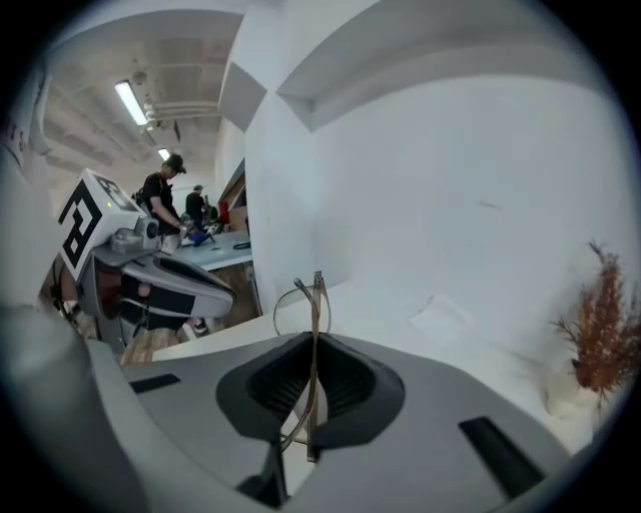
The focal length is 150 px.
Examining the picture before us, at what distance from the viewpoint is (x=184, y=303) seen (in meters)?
0.101

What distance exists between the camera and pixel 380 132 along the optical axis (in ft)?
1.045

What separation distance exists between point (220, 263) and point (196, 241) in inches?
21.73

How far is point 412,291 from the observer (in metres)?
0.358

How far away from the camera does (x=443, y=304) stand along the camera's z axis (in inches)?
11.53

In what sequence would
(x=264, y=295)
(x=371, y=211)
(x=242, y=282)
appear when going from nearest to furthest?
(x=371, y=211) < (x=264, y=295) < (x=242, y=282)

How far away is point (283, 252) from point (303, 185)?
0.282 m

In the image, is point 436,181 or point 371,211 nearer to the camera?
point 436,181

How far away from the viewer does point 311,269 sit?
700 millimetres

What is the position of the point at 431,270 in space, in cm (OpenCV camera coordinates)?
(26.2, 3.0, 31.0)

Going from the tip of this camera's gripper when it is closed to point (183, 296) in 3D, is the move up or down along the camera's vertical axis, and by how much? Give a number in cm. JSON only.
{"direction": "up", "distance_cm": 2.1}

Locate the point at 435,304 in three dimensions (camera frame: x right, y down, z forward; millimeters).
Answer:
(280, 114, 309)

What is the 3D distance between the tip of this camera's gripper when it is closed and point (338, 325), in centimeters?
25.0

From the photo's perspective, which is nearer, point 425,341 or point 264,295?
point 425,341

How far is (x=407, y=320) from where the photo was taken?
1.072 feet

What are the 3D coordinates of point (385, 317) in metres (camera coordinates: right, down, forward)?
(0.161, 0.148, 0.345)

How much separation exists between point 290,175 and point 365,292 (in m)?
0.494

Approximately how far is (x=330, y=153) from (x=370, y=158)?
175 millimetres

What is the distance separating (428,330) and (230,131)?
221.5 cm

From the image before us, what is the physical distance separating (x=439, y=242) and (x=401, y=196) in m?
0.142

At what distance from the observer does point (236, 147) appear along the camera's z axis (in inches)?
42.68

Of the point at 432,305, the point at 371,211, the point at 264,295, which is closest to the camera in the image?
the point at 432,305

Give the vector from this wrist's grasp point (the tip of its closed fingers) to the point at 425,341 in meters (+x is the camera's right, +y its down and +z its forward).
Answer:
(0.230, 0.125, 0.154)

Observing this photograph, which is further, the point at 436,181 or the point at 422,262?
the point at 422,262

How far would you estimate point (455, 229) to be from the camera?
9.93 inches

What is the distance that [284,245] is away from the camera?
0.597 meters

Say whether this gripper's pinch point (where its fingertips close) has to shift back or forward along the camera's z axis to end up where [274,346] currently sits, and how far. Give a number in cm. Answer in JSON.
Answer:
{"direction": "back", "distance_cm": 1.9}
